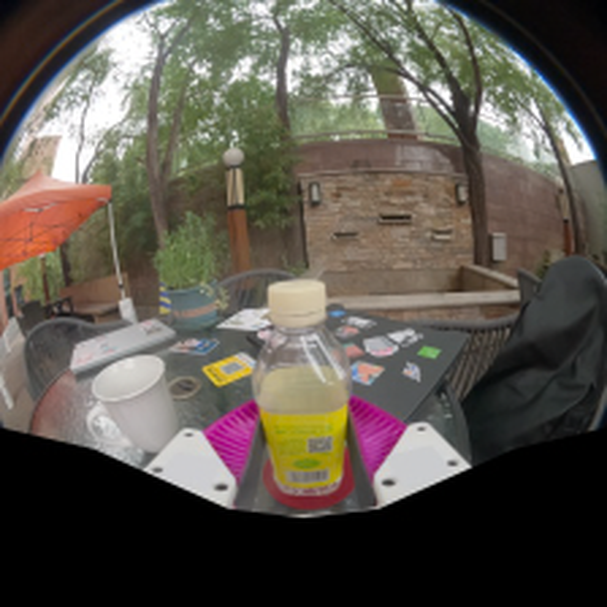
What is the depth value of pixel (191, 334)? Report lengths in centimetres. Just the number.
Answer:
54.6
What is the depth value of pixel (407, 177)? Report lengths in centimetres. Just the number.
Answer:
282.9
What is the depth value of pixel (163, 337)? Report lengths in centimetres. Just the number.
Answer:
51.2
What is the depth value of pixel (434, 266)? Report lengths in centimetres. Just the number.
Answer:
312.6
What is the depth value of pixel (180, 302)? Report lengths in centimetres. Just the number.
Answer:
55.7
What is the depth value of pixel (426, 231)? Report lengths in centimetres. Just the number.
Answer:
301.0
